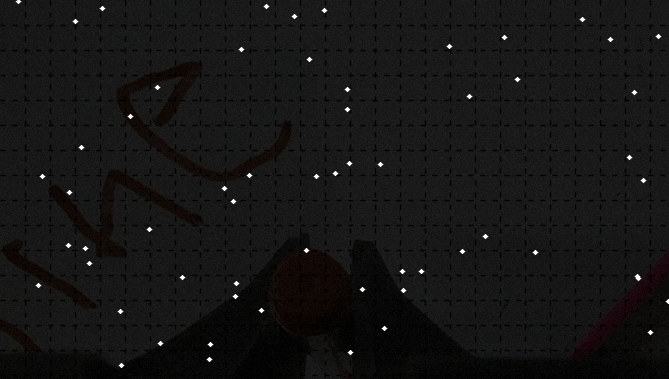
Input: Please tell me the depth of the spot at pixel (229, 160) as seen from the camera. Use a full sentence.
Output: From where the picture was taken, the spot at pixel (229, 160) is about 18.2 centimetres away.
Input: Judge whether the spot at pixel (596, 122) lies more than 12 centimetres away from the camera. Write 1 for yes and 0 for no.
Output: 1
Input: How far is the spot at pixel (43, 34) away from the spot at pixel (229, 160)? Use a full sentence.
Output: From the spot at pixel (43, 34) to the spot at pixel (229, 160) it is 6.2 centimetres.
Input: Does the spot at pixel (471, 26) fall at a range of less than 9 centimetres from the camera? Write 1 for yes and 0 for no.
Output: 0
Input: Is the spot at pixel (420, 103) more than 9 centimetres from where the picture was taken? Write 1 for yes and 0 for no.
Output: 1
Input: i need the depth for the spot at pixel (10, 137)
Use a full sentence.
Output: Looking through the camera, the spot at pixel (10, 137) is about 17.4 centimetres away.
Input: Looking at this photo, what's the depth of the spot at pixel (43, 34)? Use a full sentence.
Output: The camera is separated from the spot at pixel (43, 34) by 17.1 centimetres.
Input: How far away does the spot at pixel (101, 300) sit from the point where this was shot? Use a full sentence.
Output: The spot at pixel (101, 300) lies at roughly 18.4 centimetres from the camera.
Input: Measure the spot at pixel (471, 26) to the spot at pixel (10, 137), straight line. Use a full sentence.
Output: The spot at pixel (471, 26) and the spot at pixel (10, 137) sit about 13.8 centimetres from each other.
